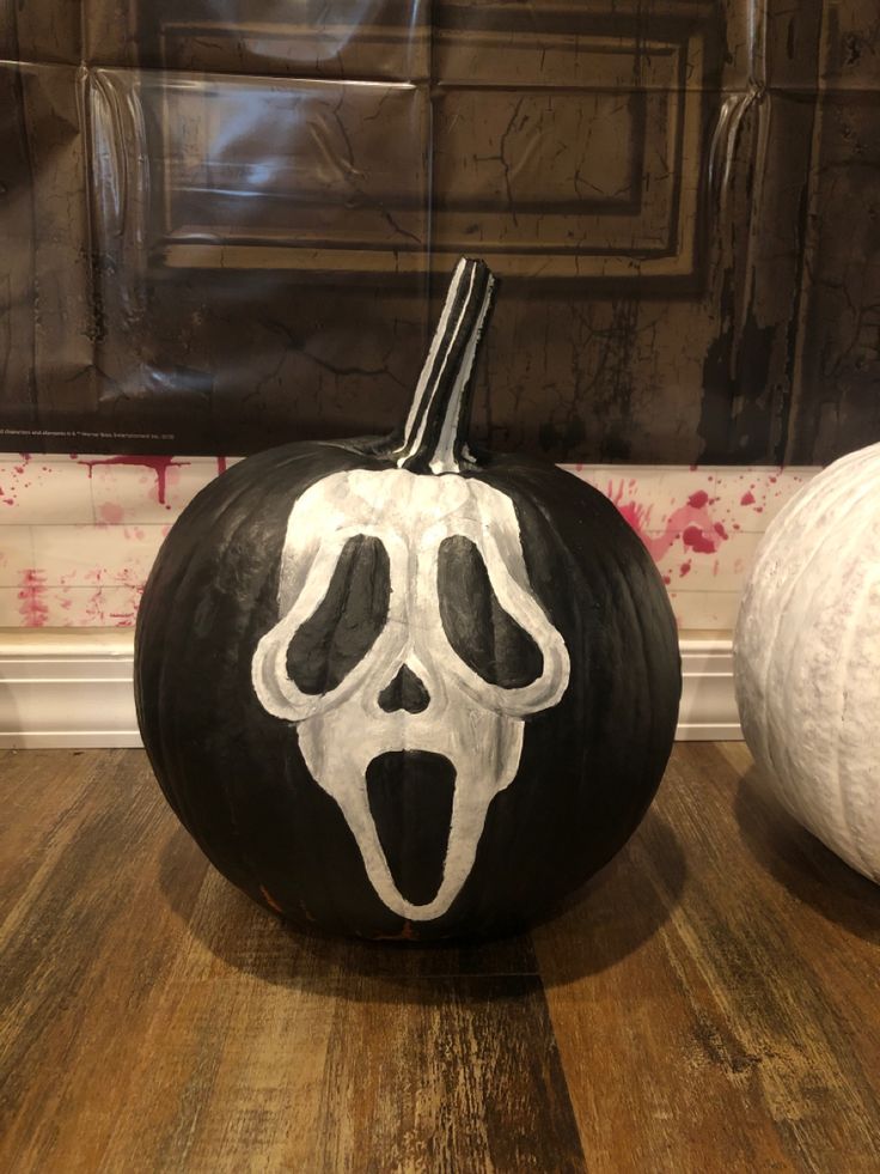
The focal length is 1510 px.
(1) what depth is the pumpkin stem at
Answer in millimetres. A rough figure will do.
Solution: 855 millimetres
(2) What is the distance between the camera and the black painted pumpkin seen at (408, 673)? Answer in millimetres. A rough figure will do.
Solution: 765 millimetres
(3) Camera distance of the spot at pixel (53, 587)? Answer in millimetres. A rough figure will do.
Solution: 1126 millimetres
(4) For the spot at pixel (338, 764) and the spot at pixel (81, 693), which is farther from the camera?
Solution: the spot at pixel (81, 693)
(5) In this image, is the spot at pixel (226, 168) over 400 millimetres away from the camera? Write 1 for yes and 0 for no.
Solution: 1
